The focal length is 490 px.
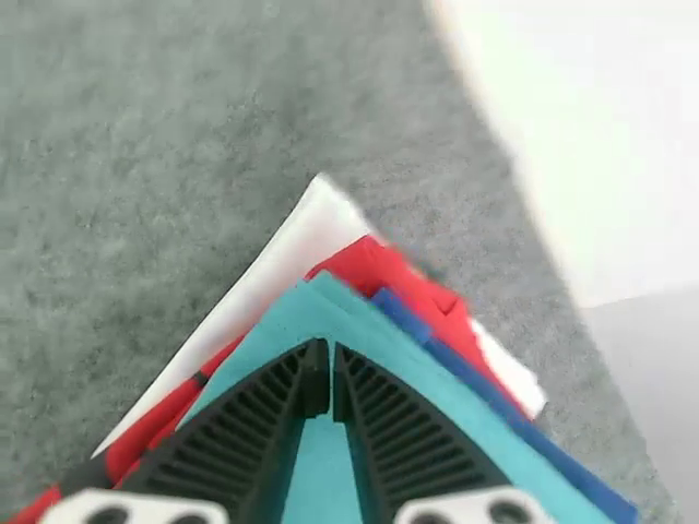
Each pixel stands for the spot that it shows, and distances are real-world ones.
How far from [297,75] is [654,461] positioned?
29.7 centimetres

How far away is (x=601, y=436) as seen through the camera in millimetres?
272

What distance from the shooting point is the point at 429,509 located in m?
0.076

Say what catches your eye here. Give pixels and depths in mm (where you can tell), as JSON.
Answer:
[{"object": "teal shirt", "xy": [318, 311], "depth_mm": 156}, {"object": "blue shirt", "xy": [492, 386]}, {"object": "white shirt", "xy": [296, 246], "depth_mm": 210}, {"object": "red shirt", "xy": [382, 274], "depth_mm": 175}]

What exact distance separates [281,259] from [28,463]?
0.111 m

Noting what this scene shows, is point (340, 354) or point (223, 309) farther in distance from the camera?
point (223, 309)

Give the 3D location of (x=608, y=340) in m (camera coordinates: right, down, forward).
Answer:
(0.148, 0.046, 0.295)

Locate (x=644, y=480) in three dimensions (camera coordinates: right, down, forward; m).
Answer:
(0.162, 0.124, 0.280)

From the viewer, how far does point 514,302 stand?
0.264 meters

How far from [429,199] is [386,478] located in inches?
7.31

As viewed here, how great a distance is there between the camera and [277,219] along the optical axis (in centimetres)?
21.5

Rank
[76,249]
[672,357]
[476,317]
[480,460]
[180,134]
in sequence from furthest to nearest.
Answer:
[672,357] > [476,317] > [180,134] > [76,249] > [480,460]

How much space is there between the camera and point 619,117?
260mm

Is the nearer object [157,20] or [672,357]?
[157,20]

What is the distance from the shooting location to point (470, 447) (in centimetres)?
9.0

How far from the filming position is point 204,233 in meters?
0.201

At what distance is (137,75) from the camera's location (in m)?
0.203

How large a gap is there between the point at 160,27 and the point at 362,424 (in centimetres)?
19.4
